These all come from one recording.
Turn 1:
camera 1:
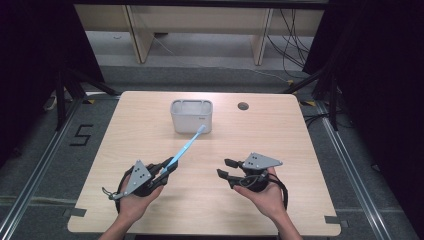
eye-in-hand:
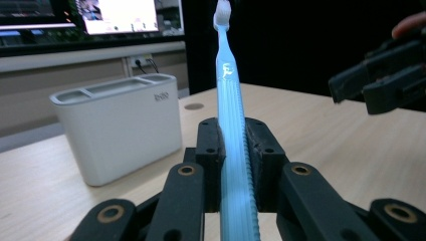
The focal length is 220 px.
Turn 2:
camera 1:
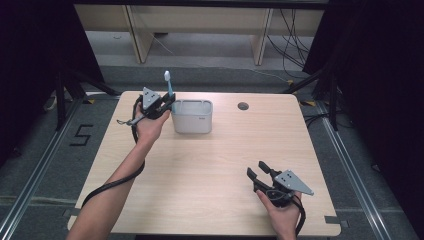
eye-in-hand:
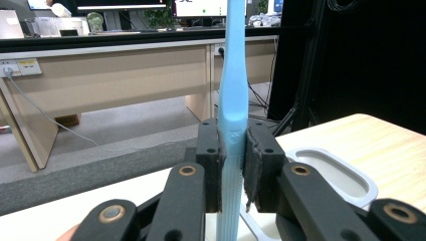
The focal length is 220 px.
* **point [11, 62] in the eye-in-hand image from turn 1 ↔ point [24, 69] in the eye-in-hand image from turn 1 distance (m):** 0.056
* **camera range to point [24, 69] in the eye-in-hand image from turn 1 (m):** 1.174
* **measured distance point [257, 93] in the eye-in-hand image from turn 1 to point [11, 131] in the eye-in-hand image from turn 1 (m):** 1.435
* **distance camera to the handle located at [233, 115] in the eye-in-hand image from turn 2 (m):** 0.090
